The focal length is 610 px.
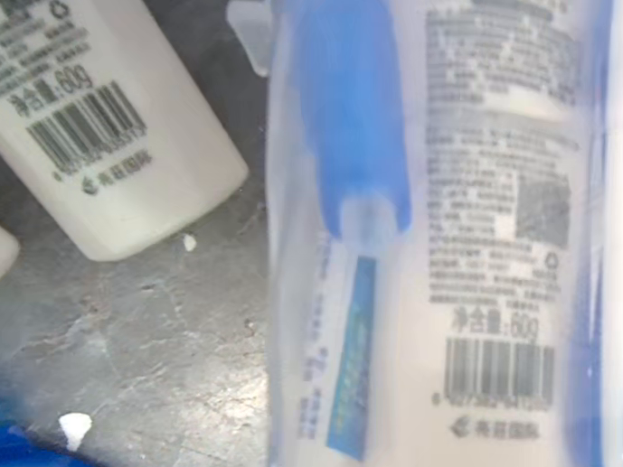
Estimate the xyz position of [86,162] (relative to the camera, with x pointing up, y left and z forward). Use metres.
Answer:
(0.011, 0.040, 0.142)

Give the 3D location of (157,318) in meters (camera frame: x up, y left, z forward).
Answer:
(-0.022, 0.037, 0.176)

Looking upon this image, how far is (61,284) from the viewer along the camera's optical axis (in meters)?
0.17

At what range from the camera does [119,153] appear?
0.14m

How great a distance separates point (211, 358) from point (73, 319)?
0.03 m

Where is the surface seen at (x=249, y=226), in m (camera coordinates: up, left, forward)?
(0.001, 0.014, 0.172)

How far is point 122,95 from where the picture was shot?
140 mm

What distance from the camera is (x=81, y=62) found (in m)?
0.14

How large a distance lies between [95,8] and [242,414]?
0.10m

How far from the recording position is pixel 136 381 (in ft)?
0.59

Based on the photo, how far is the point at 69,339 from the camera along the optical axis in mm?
175

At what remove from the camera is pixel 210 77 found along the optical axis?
16.4 cm

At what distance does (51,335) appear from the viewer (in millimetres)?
174

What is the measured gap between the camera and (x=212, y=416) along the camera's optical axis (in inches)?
7.21
